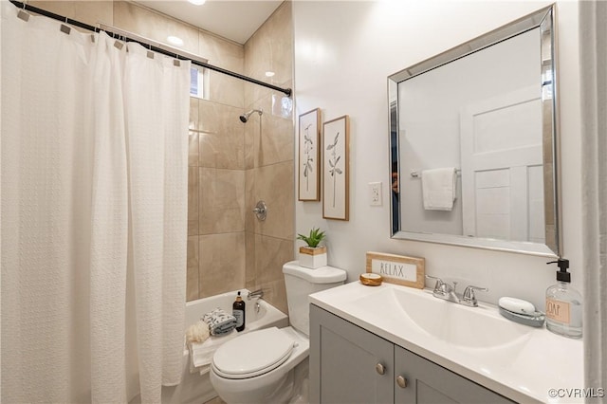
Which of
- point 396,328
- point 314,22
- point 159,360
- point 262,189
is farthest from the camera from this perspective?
point 262,189

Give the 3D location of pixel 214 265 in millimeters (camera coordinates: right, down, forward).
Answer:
(-736, 523, 2166)

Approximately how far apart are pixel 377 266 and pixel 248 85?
6.26 ft

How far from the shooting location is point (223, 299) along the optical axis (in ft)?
7.06

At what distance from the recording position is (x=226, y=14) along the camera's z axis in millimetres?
2008

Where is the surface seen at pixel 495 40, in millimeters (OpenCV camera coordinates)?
(655, -552, 891)

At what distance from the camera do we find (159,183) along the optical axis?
4.31 ft

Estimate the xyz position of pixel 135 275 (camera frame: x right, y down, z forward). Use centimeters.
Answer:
(-81, 36, 126)

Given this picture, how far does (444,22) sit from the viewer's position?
1.02 metres

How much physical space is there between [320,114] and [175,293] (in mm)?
1278

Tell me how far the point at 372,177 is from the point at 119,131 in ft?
3.97

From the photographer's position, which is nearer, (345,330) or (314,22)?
(345,330)

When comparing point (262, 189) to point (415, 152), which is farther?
point (262, 189)

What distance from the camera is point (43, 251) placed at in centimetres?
111

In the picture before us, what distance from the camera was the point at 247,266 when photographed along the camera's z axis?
7.61 feet

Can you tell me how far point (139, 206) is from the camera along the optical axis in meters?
1.25

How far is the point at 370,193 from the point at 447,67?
603 mm

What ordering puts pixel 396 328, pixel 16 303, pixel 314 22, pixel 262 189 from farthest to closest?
pixel 262 189, pixel 314 22, pixel 16 303, pixel 396 328

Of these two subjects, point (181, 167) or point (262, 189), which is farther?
point (262, 189)

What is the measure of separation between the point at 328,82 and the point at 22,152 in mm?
1467

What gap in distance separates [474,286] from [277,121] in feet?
5.18

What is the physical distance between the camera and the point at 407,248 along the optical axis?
1145 millimetres

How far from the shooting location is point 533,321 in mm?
749
